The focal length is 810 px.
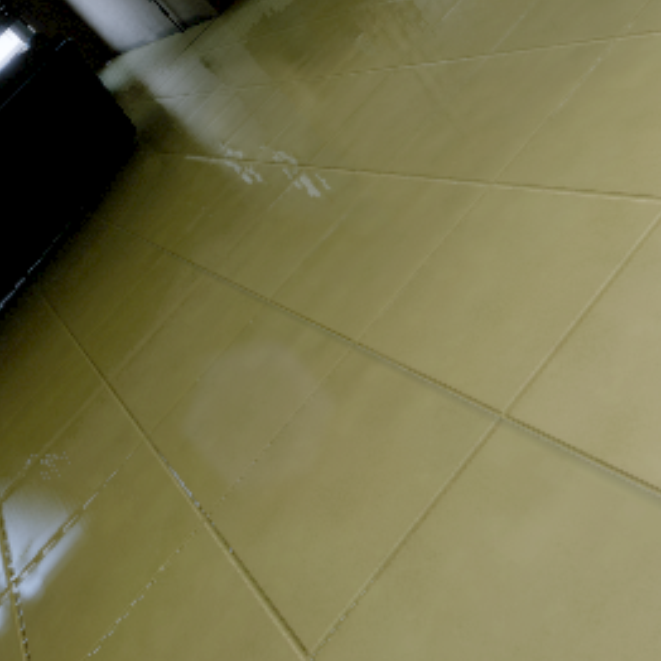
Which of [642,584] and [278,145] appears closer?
[642,584]

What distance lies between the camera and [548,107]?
1972mm

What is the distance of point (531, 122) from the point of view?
77.9 inches

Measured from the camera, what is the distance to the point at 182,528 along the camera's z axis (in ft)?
5.86

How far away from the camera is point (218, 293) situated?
2.52m

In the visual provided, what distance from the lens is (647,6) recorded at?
78.3 inches

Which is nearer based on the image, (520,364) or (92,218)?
(520,364)

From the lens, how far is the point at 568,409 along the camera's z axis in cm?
132

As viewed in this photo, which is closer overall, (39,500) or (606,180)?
(606,180)

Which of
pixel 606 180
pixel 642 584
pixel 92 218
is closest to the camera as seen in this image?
pixel 642 584

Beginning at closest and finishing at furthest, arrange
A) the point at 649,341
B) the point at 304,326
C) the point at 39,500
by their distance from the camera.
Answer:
the point at 649,341 < the point at 304,326 < the point at 39,500

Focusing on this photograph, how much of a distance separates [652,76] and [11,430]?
237 cm

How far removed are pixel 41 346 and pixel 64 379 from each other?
1.76ft

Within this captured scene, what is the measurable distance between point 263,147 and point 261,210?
1.86 feet

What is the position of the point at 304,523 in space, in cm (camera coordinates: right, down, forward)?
(-6, 35, 154)

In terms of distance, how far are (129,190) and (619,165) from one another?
10.2 ft

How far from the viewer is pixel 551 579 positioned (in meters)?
1.15

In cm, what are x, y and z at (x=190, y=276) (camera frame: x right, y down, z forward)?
(-50, -20, 278)

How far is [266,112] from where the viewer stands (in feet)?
11.6

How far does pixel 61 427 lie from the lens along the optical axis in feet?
8.57

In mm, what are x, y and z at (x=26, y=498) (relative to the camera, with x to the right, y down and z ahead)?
(-921, 492, 2420)

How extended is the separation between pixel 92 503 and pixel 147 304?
3.02 feet

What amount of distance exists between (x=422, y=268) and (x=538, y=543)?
31.3 inches
